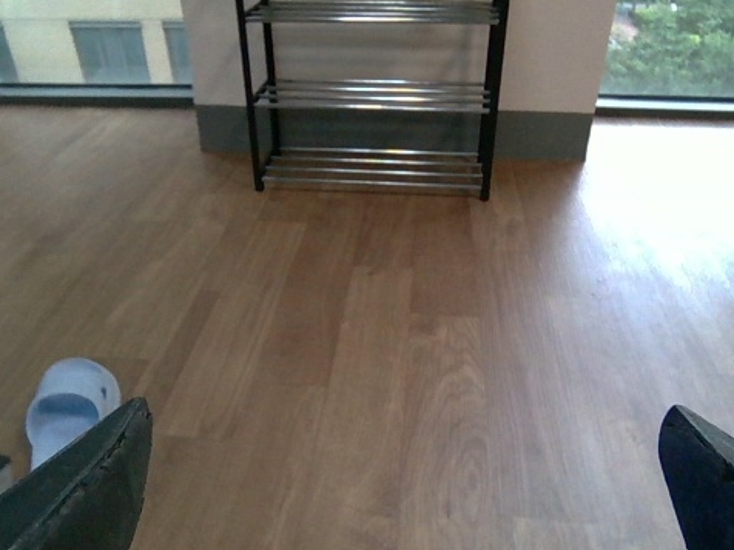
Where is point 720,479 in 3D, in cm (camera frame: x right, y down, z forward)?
(4.8, 2.8, 8.4)

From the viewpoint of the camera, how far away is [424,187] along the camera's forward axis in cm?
136.9

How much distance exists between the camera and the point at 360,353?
87.8cm

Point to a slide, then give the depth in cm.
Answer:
(68, 402), 73.6 cm

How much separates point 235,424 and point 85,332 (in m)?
0.317

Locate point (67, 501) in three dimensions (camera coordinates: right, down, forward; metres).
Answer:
(-0.037, 0.028, 0.073)

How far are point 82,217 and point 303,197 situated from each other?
450 mm

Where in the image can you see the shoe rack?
[370, 54]

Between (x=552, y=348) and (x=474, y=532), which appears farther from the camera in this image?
(x=552, y=348)

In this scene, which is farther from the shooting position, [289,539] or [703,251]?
[703,251]

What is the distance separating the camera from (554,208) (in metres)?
1.282

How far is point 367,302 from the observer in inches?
38.88

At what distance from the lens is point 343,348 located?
2.912ft

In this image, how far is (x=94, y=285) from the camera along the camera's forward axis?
1020 millimetres

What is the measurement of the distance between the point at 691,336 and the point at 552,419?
0.300 meters

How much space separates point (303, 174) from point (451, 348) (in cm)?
67.8

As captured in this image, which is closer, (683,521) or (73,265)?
(683,521)

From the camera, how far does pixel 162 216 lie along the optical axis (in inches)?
48.91

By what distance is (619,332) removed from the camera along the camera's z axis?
921 millimetres
